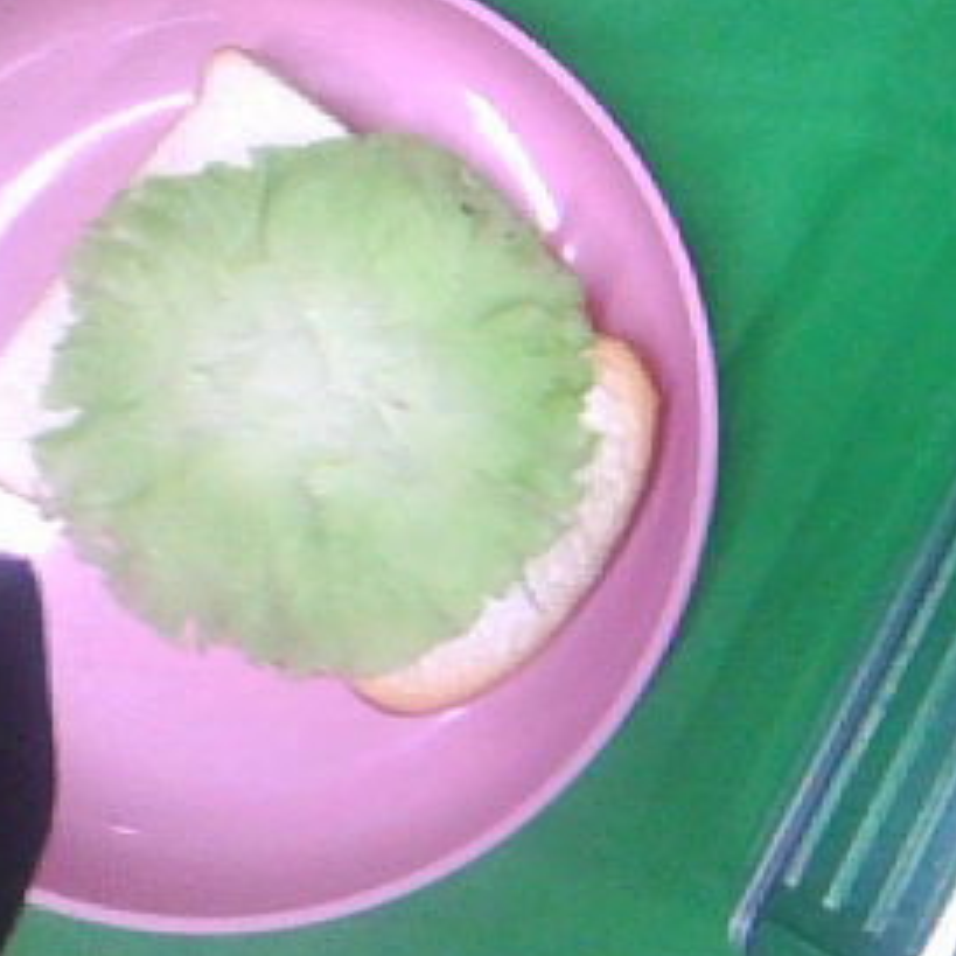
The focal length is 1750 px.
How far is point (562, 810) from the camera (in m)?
0.389
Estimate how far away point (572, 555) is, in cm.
37.1
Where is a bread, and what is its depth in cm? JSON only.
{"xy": [243, 110], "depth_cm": 37.0}
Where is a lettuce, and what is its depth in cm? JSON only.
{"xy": [320, 369], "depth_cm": 36.7}
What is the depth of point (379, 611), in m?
0.363
